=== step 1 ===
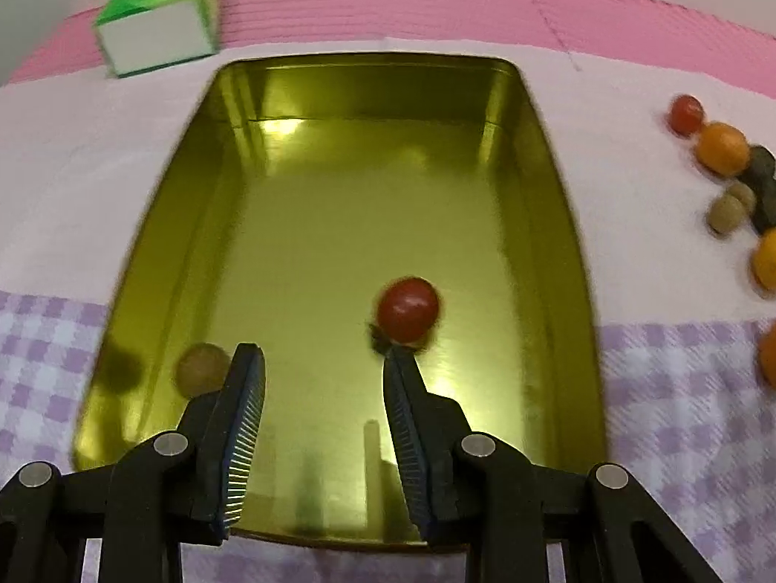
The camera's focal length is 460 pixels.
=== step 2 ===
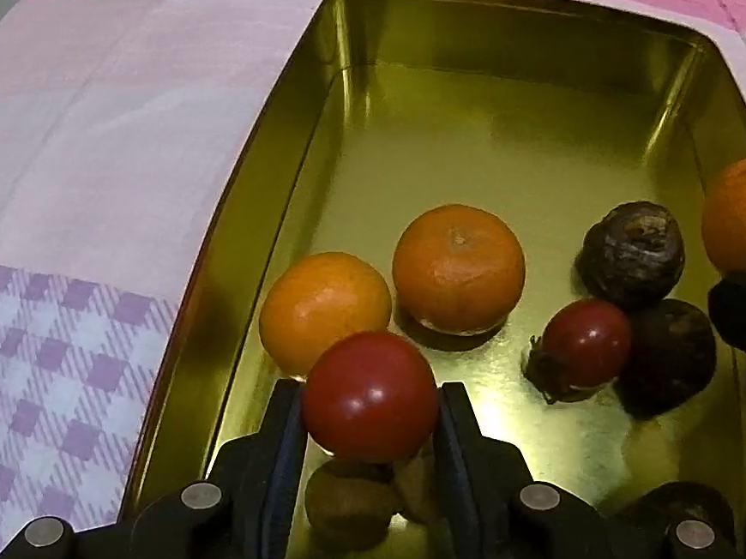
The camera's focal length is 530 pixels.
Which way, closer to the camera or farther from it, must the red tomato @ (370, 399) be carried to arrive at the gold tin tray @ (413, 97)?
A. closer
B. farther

B

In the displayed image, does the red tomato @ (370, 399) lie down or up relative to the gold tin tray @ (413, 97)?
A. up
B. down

B

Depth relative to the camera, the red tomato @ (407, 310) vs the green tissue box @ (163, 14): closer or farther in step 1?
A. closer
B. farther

A

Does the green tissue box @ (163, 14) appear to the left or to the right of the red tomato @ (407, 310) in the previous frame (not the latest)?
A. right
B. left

B

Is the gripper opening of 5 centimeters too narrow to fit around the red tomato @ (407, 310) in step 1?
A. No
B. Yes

A

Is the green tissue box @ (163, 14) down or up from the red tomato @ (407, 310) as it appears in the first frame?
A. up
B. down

A

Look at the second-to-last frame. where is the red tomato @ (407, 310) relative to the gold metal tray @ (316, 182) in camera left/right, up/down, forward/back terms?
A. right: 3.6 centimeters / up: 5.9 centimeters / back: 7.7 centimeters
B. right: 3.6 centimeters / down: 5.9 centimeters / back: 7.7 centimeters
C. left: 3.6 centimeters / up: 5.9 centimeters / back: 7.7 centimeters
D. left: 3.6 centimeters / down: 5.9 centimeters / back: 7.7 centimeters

B

